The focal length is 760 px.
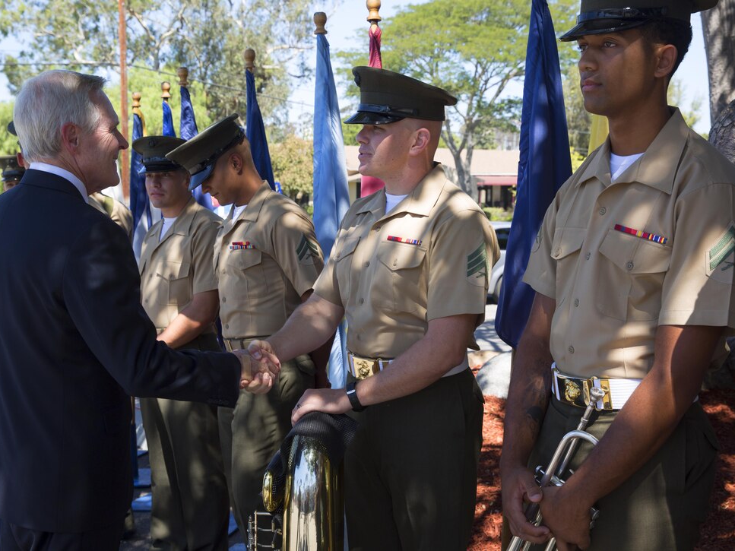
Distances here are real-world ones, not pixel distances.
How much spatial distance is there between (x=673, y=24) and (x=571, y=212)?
0.57 metres

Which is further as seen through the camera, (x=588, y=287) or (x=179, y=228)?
(x=179, y=228)

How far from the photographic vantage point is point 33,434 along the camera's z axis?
89.8 inches

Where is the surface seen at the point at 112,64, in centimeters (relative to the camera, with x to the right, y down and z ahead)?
(-1179, -979, 3497)

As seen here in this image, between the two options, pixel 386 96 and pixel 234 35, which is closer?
pixel 386 96

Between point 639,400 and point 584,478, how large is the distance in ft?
0.79

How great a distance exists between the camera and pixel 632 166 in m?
2.05

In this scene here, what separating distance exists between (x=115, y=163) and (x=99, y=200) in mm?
3125

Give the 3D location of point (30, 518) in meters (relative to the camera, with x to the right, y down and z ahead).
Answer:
(-1.02, 0.74, 2.29)

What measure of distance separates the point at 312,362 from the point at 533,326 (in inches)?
68.1

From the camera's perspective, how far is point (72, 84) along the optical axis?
7.95 ft

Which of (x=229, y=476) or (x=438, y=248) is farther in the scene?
(x=229, y=476)

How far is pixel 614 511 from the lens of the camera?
1.98 metres

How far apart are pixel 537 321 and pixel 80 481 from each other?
149cm

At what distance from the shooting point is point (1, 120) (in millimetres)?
32227

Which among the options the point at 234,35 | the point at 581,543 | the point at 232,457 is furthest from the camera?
the point at 234,35

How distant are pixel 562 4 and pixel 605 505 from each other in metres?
28.8

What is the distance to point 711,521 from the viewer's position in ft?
12.9

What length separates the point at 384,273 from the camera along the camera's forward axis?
2754mm

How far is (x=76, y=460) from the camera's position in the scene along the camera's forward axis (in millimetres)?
2299

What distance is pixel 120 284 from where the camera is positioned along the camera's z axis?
227 cm

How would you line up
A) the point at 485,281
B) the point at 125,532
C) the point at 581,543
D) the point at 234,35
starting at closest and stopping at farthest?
the point at 581,543 < the point at 485,281 < the point at 125,532 < the point at 234,35

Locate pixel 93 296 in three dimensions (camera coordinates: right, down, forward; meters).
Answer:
(-0.80, 0.06, 2.20)
